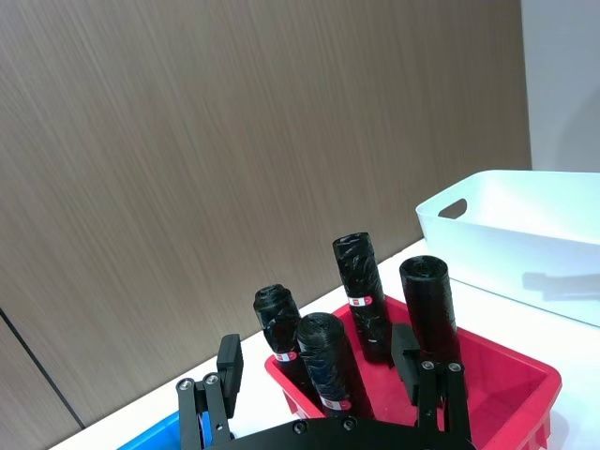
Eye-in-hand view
| depth order the surface at (531, 179) vs the surface at (81, 190) - farther | the surface at (531, 179) |
| depth at the surface at (119, 323) | 515 mm |
| distance from camera to the surface at (459, 103) | 718 mm |
| distance from camera to the surface at (559, 313) | 446 mm |
| the surface at (459, 103) to the surface at (81, 190) straight line | 669 mm |
| viewer distance to the surface at (79, 266) | 480 mm |
| the surface at (104, 250) z-depth | 490 mm |
| point-to-point distance the surface at (559, 313)–the surface at (119, 323) | 575 mm |
